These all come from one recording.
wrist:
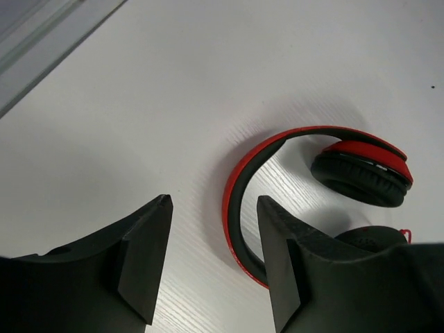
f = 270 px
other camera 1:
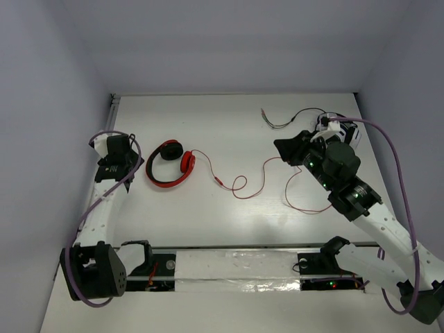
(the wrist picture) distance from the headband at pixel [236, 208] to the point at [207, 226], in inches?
1.6 inches.
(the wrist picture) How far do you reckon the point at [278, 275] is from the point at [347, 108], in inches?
10.3 inches.
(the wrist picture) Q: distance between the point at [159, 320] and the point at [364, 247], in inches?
8.6 inches.
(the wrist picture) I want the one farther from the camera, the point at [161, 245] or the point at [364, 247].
The point at [364, 247].
